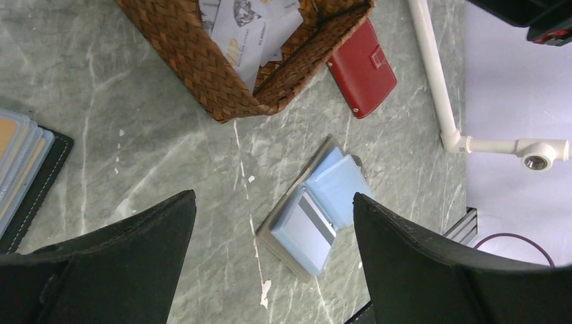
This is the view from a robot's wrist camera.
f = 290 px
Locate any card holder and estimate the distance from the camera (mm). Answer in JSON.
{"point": [341, 185], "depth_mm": 352}
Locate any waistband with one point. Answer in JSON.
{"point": null}
